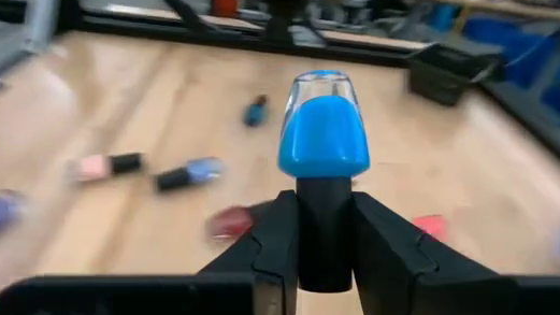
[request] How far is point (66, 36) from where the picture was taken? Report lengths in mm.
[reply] 581 mm from the camera.
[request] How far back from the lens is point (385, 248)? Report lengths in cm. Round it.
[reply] It's 7 cm away.
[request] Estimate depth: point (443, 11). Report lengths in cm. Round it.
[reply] 282 cm or so.
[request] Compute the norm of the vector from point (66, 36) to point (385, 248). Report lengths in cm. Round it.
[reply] About 68 cm.
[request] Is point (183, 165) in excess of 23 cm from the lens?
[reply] Yes
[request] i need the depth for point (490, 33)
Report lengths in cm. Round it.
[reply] Maybe 301 cm.
